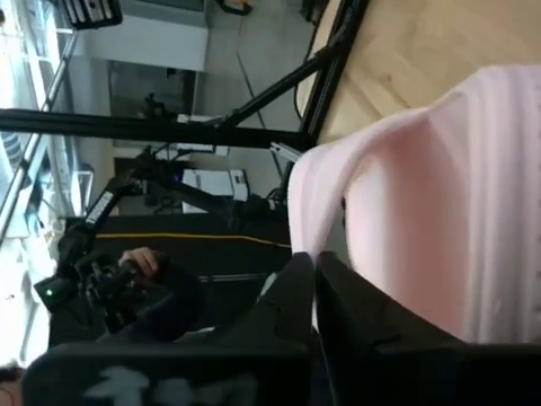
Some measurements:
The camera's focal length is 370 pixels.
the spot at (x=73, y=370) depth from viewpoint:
0.04 m.
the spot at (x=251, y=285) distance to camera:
2.60 m.
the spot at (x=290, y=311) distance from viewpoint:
0.07 m.
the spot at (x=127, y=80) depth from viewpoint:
4.84 m.
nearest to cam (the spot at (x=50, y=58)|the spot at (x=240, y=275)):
The spot at (x=240, y=275).
